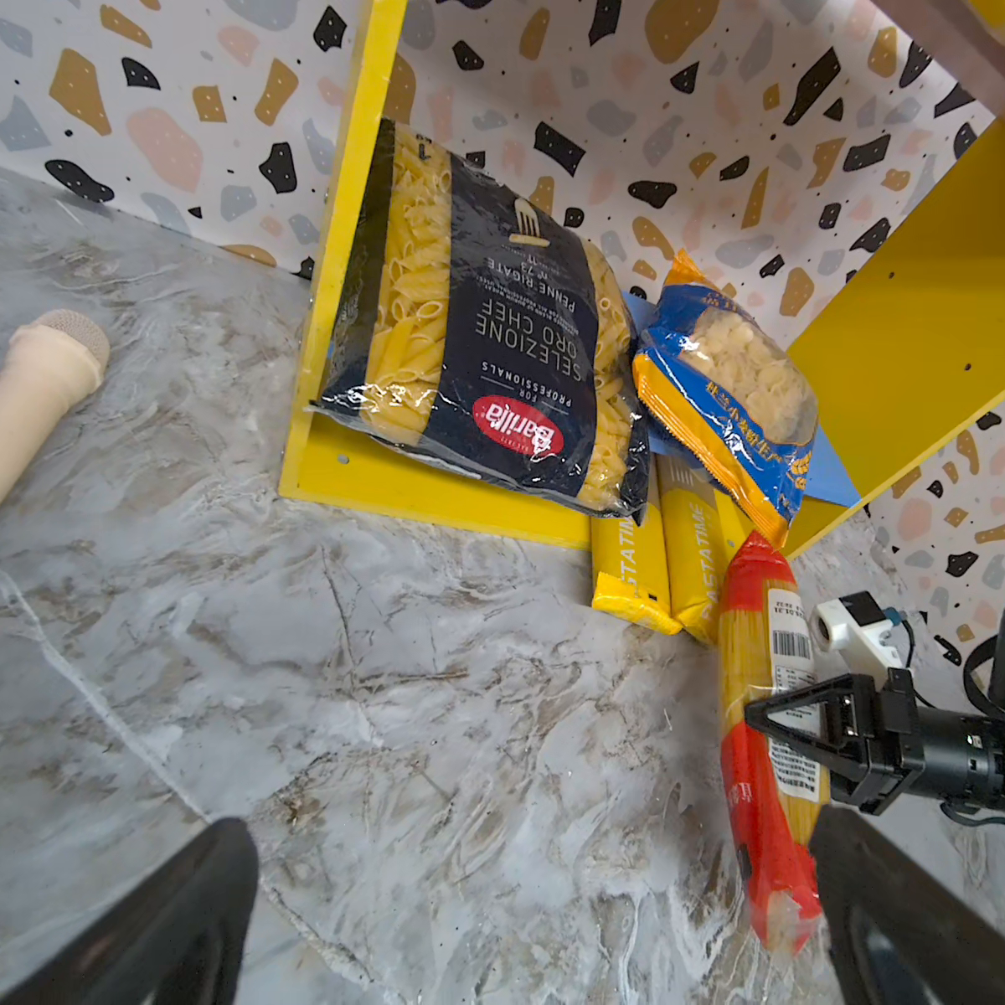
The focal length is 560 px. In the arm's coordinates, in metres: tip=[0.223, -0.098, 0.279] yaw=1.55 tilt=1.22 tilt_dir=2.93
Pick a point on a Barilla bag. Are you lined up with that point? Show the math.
Barilla bag: at (477, 371)
Going straight down, the gripper lands at: (286, 986)
Error right in the image ≈ 0.009 m
Error up in the image ≈ 0.244 m
Image right, in the arm's axes = (cos(yaw), sin(yaw)) = (cos(1.55), sin(1.55)) = (0.021, 1.000)
Image up, in the arm's axes = (-sin(yaw), cos(yaw)) = (-1.000, 0.021)
Move = error right * image right + error up * image up = 0.009 * (0.021, 1.000) + 0.244 * (-1.000, 0.021) = (-0.244, 0.014) m
New position = tip + move = (0.223, -0.098) + (-0.244, 0.014) = (-0.021, -0.084) m
Distance to move = sqrt((-0.244)^2 + 0.014^2) = 0.244 m
Lined up (within 0.02 m)? 0.244 >= 0.02, so no
